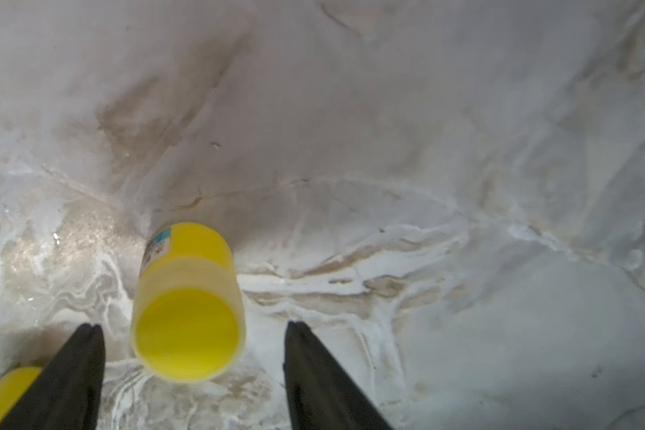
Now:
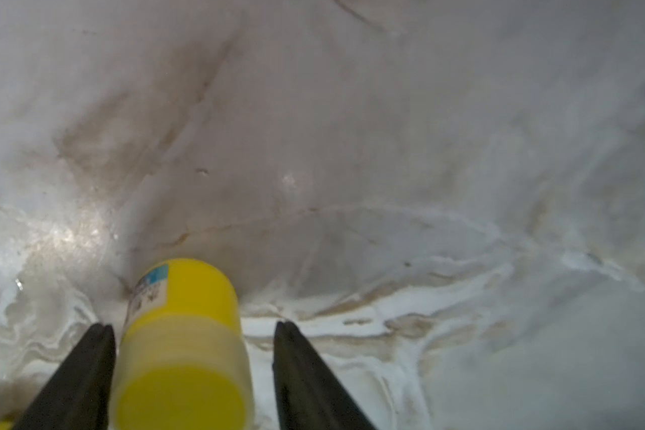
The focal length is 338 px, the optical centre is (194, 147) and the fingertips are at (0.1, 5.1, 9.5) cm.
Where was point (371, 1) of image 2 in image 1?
[352, 13]
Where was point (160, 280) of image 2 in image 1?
[165, 239]
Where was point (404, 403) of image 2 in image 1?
[380, 358]
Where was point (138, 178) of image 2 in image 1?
[162, 148]
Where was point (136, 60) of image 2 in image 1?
[166, 52]
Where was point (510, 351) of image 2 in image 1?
[469, 312]
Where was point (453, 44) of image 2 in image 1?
[416, 49]
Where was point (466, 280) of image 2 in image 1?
[430, 246]
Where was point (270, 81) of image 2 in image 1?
[272, 72]
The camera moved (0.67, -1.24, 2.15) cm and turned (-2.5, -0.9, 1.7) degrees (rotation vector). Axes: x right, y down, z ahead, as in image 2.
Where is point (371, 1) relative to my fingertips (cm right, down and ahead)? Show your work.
In image 1: (352, 13)
Lens distortion: small
Without the rotation = (352, 13) rotated by (2.5, 0.9, -1.7) degrees = (357, -10)
Parallax in x = 357 − 371 = -14 px
Pixels from centre = 357 − 194 = 163 px
Depth = (focal length × move right − pixels from centre × move ahead) / parallax = (338 × 0.67 − 163 × 2.15) / (-14) = (226.46 − 350.45) / (-14) = -123.99 / (-14) = 8.9 cm
Right of the camera ≈ 4.7 cm
Down from the camera ≈ -3.6 cm
Offset = (right, down, depth) − fingertips = (4.7, -3.6, 8.9) − (0.1, 5.1, 9.5) = (4.6, -8.7, -0.6) cm
Between the fingers? no
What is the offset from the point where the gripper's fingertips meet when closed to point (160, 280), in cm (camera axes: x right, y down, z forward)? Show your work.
In image 1: (165, 239)
Lens distortion: small
Without the rotation = (165, 239) rotated by (2.5, 0.9, -1.7) degrees = (173, 224)
Parallax in y = 224 − 280 = -56 px
Pixels from centre = 224 − 147 = 77 px
Depth = (focal length × move down − pixels from centre × move ahead) / parallax = (338 × (-1.24) − 77 × 2.15) / (-56) = (-419.12 − 165.55) / (-56) = -584.67 / (-56) = 10.4 cm
Right of the camera ≈ -1.0 cm
Down from the camera ≈ 3.8 cm
Offset = (right, down, depth) − fingertips = (-1.0, 3.8, 10.4) − (0.1, 5.1, 9.5) = (-1.1, -1.3, 0.9) cm
Between the fingers? maybe
